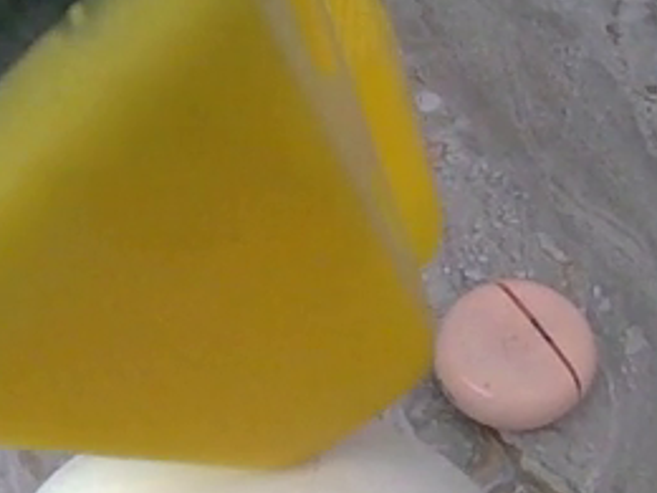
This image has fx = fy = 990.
Input: distance the point at x=218, y=140 and the point at x=117, y=481
a: 8.4 cm b: 4.0 cm c: 1.9 cm
Output: b
Input: What's the depth of the point at x=506, y=165 in this frame?
a: 18.3 cm b: 77.5 cm c: 37.6 cm d: 8.9 cm
Output: c
Input: How far away does the point at x=521, y=107 sit from the point where this was shot?
a: 39.2 cm b: 18.7 cm
Output: a
Input: Is the camera closer to the point at x=584, y=317 than to the point at x=357, y=6?
a: Yes b: No
Output: b
Input: The point at x=218, y=140 or the point at x=501, y=334: which one is nearer the camera?
a: the point at x=218, y=140 b: the point at x=501, y=334
Output: a
Input: In three-dimensional space, how far apart are the point at x=506, y=165 and the point at x=521, y=107?
a: 3.0 cm b: 4.6 cm c: 7.0 cm d: 10.7 cm
Output: a
Input: need distance the point at x=501, y=334 to the point at x=357, y=6
a: 22.1 cm b: 7.9 cm c: 37.0 cm d: 13.2 cm
Output: a
